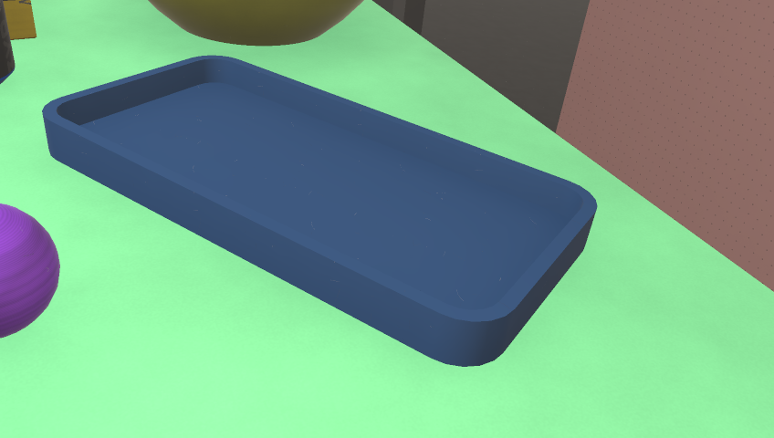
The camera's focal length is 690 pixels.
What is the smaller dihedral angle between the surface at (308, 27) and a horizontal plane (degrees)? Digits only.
47
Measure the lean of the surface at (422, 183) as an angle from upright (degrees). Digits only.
90
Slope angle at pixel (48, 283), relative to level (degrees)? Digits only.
89
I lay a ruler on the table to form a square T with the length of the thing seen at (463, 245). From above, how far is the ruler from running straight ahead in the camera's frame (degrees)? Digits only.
33
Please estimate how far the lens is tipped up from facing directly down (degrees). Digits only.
58
